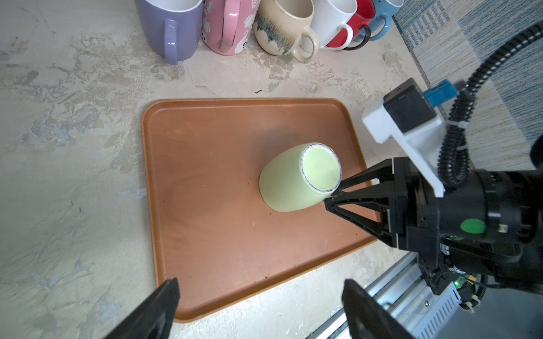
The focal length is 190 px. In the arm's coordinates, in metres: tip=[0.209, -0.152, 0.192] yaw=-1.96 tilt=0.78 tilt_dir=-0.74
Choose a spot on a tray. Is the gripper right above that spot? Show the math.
Tray: at (206, 234)
Going straight down, the gripper lands at: (215, 238)
Gap right in the picture ≈ -0.013 m
Gap up in the picture ≈ 0.005 m
Picture right, in the arm's axes = (cos(yaw), sin(yaw)) = (cos(-1.96), sin(-1.96)) = (-0.379, -0.925)
Picture up, in the arm's axes = (-sin(yaw), cos(yaw)) = (0.925, -0.379)
Move = gap right · picture right + gap up · picture up = -0.013 · (-0.379, -0.925) + 0.005 · (0.925, -0.379) = (0.010, 0.010) m
New position = tip + move = (0.209, -0.152) + (0.010, 0.010) = (0.219, -0.142) m
Distance to move = √(0.010² + 0.010²) = 0.014 m
Lined up (within 0.02 m)? 0.014 < 0.02, so yes
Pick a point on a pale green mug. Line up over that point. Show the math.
Pale green mug: at (293, 178)
Going straight down, the gripper lands at: (215, 238)
Gap right in the picture ≈ 0.076 m
Gap up in the picture ≈ 0.067 m
Picture right, in the arm's axes = (cos(yaw), sin(yaw)) = (cos(-1.96), sin(-1.96)) = (-0.379, -0.925)
Picture up, in the arm's axes = (-sin(yaw), cos(yaw)) = (0.925, -0.379)
Move = gap right · picture right + gap up · picture up = 0.076 · (-0.379, -0.925) + 0.067 · (0.925, -0.379) = (0.033, -0.096) m
New position = tip + move = (0.209, -0.152) + (0.033, -0.096) = (0.242, -0.248) m
Distance to move = √(0.033² + (-0.096)²) = 0.102 m
Lined up before the move (within 0.02 m)? 0.102 ≥ 0.02, so no
